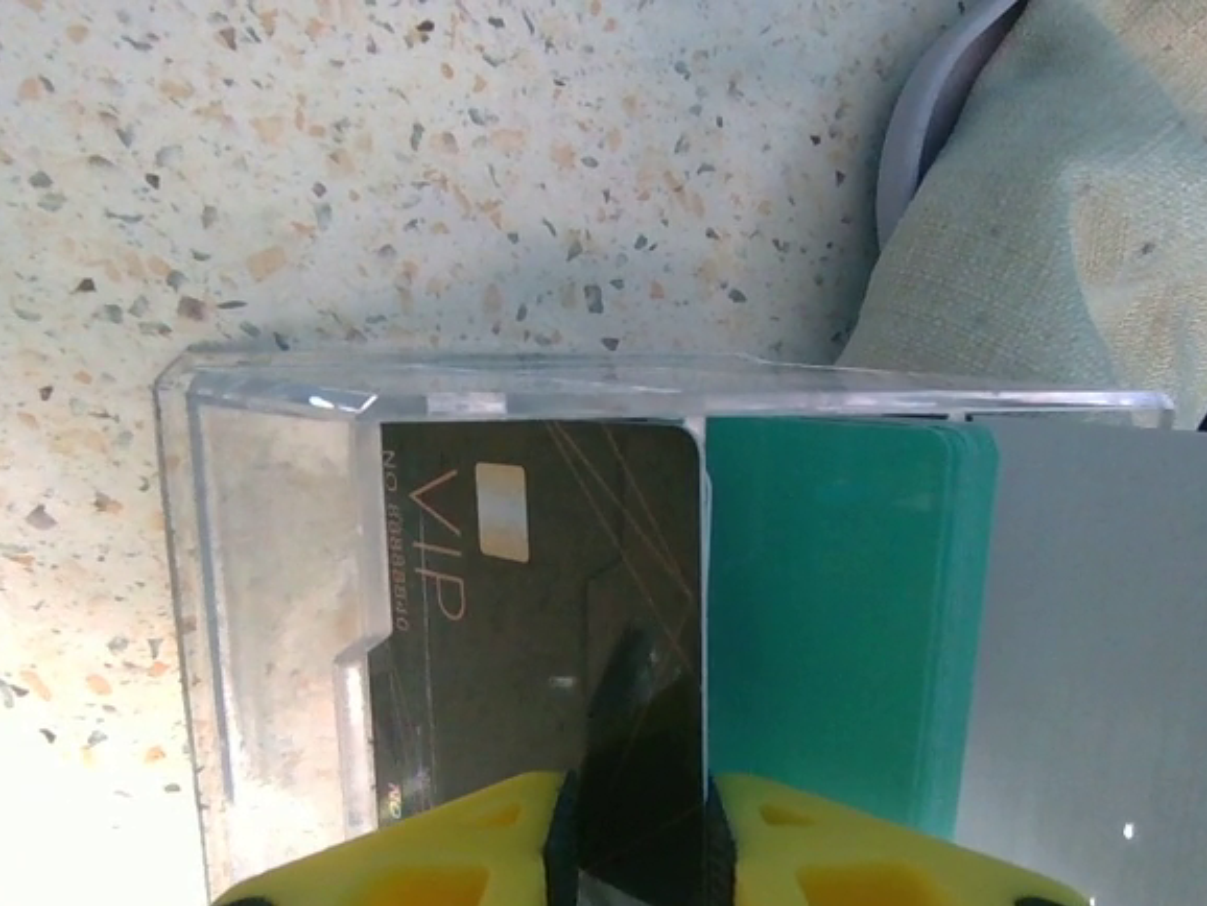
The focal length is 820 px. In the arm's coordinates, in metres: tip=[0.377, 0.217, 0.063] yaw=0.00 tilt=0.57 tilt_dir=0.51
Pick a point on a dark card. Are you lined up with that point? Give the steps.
Dark card: at (479, 606)
Going straight down, the gripper lands at: (637, 813)
Error right in the picture: about -0.014 m
Error up in the picture: about 0.025 m
Picture right, in the arm's axes = (cos(yaw), sin(yaw)) = (cos(0.00), sin(0.00)) = (1.000, 0.000)
Picture up, in the arm's axes = (-sin(yaw), cos(yaw)) = (0.000, 1.000)
Move = error right * picture right + error up * picture up = -0.014 * (1.000, 0.000) + 0.025 * (0.000, 1.000) = (-0.014, 0.025) m
Goal = tip + move = (0.377, 0.217) + (-0.014, 0.025) = (0.363, 0.242) m
Distance to move = sqrt((-0.014)^2 + 0.025^2) = 0.029 m
Lined up (within 0.02 m)? 0.029 >= 0.02, so no
